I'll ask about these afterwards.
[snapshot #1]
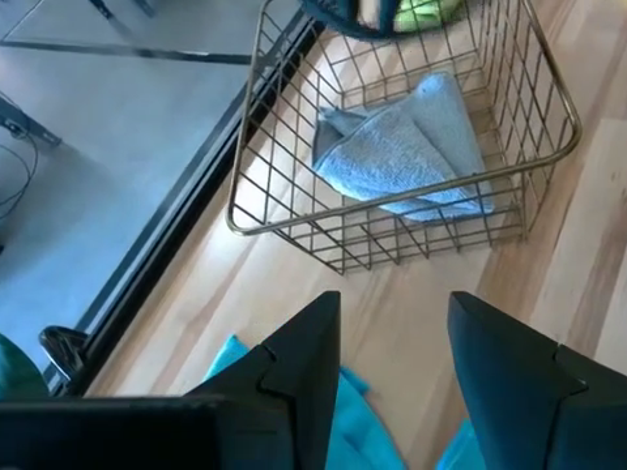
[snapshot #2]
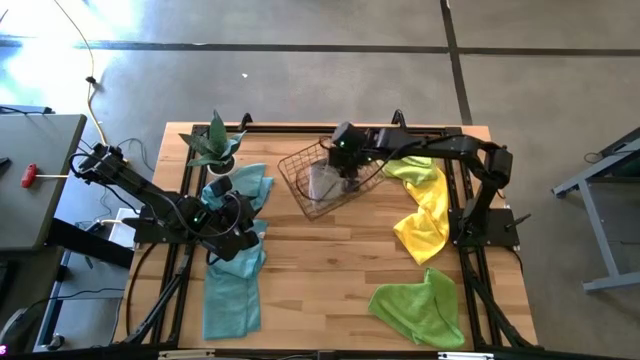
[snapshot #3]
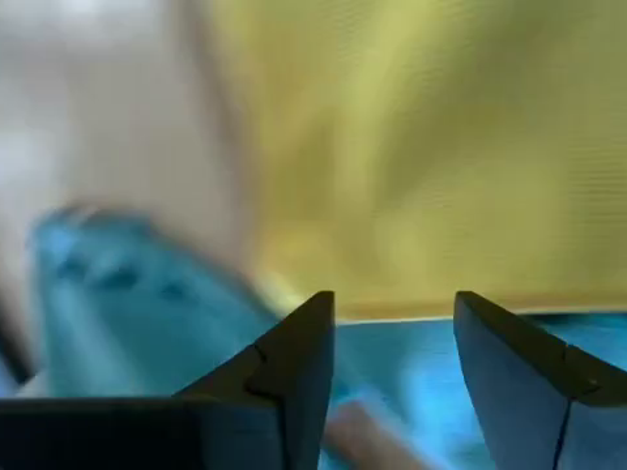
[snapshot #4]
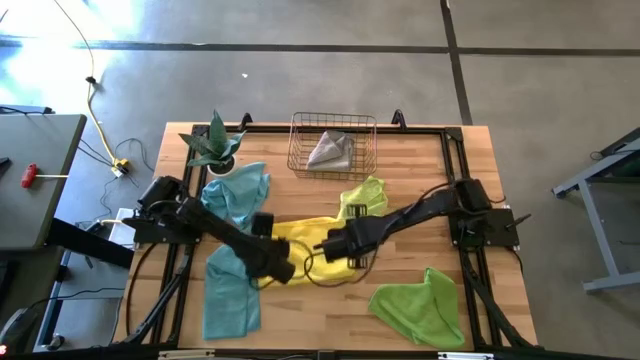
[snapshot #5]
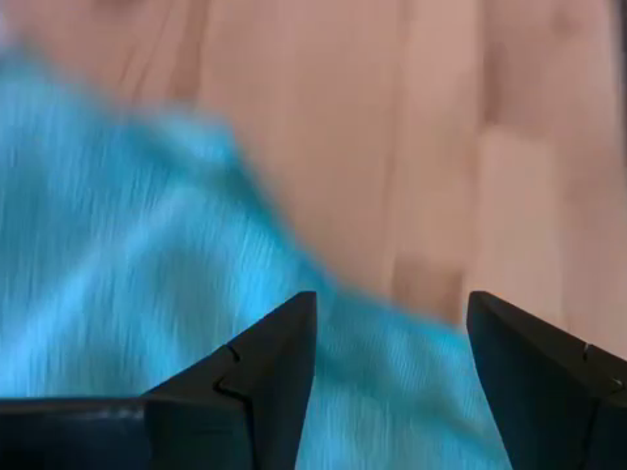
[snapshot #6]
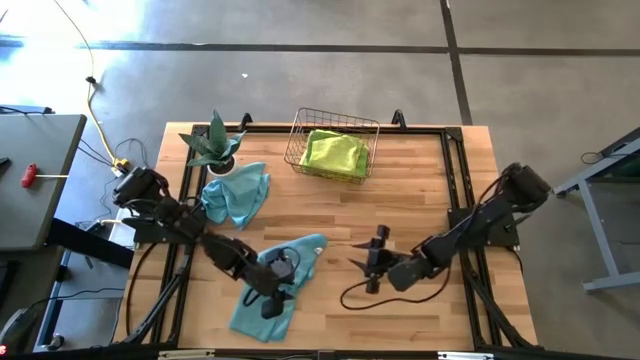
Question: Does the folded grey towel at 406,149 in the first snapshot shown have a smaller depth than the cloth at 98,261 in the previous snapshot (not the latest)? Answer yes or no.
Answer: no

